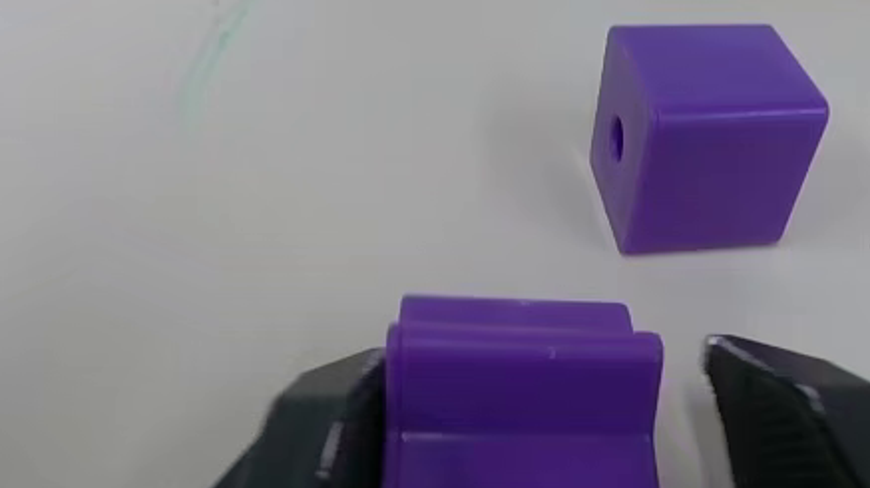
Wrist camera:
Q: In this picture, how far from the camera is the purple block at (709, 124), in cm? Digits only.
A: 11.8
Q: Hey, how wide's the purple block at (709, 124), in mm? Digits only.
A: 39
